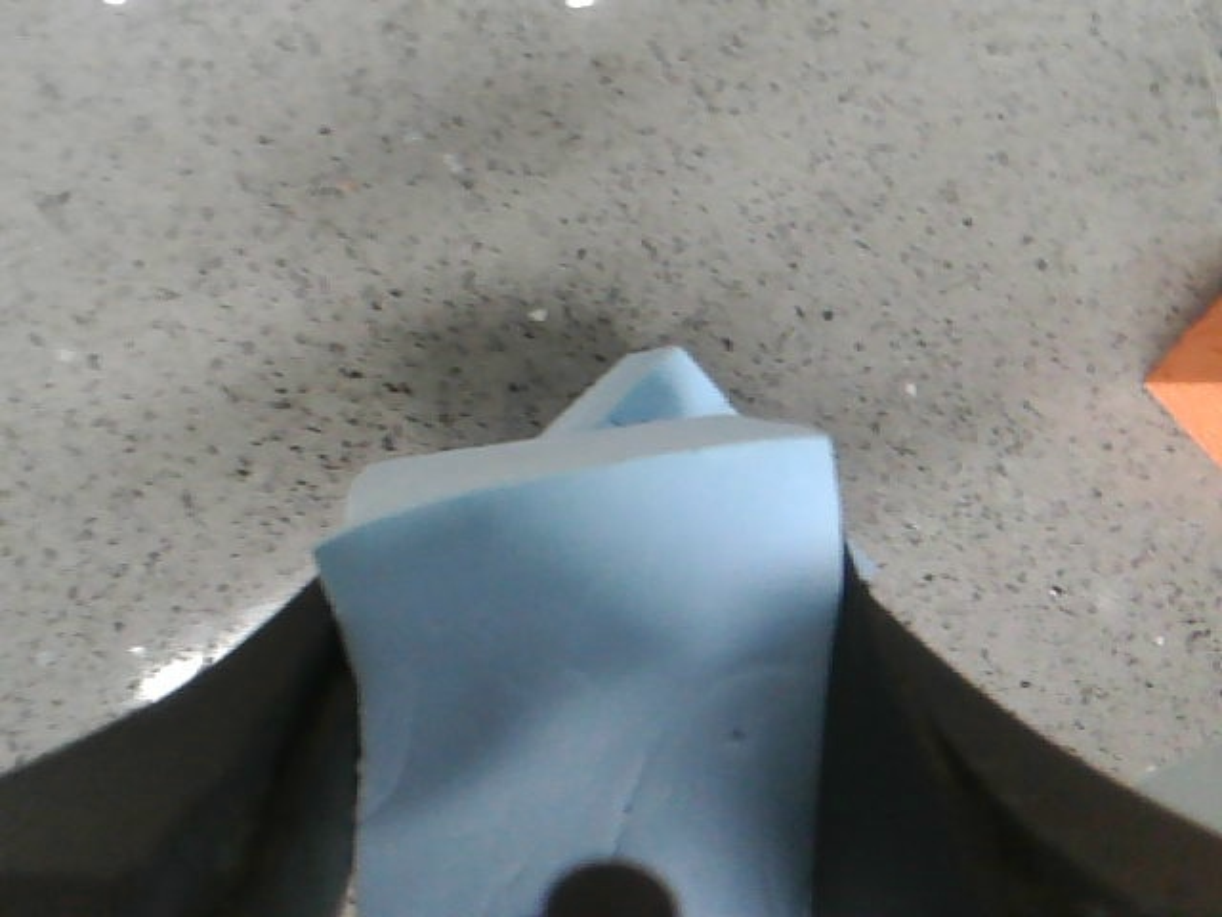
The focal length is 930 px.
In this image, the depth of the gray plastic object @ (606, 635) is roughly 10 cm.
